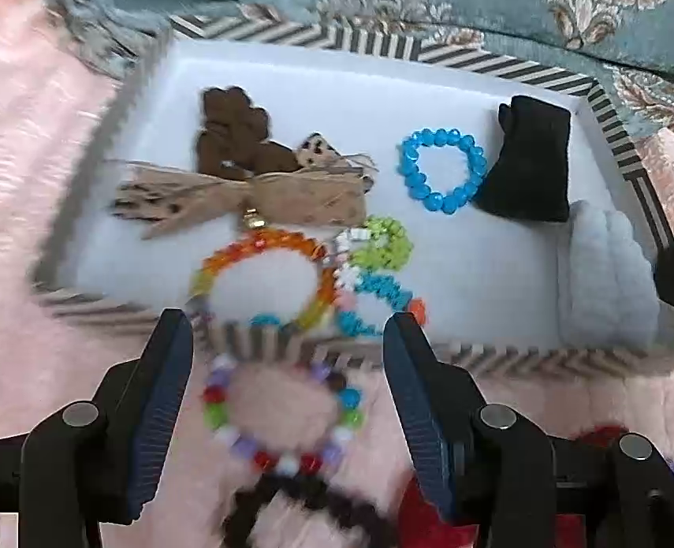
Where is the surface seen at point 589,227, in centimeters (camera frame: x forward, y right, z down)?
(23.7, 13.7, -2.1)

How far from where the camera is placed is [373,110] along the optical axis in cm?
31.5

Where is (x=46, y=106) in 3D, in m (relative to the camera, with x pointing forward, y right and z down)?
(0.293, -0.211, -0.118)

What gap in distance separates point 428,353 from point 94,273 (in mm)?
185

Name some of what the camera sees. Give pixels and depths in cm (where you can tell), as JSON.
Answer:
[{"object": "rainbow bracelet", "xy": [263, 276]}, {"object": "multicoloured bead bracelet", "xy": [284, 415]}, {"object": "black pouch", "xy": [528, 159], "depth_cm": 27.0}, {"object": "blue bead bracelet", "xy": [443, 170]}, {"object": "striped-rim white box", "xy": [370, 39], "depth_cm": 31.2}, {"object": "green-and-teal bead bracelet", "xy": [378, 272]}]

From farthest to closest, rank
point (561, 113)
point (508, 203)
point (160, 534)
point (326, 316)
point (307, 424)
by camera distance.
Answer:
point (561, 113)
point (508, 203)
point (326, 316)
point (307, 424)
point (160, 534)

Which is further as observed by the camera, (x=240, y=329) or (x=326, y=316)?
(x=326, y=316)

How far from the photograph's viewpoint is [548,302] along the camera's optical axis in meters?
0.248

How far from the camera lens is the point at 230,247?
23.8cm

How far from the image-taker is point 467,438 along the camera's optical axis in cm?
7.9

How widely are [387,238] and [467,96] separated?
0.510ft

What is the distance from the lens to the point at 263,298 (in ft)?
0.756

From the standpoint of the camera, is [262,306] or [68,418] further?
[262,306]

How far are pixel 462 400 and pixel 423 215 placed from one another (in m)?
0.192

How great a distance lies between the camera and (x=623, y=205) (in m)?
0.286

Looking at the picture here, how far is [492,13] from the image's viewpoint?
13.24 inches

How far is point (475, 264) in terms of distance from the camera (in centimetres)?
25.7

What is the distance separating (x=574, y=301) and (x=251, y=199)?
0.171 m
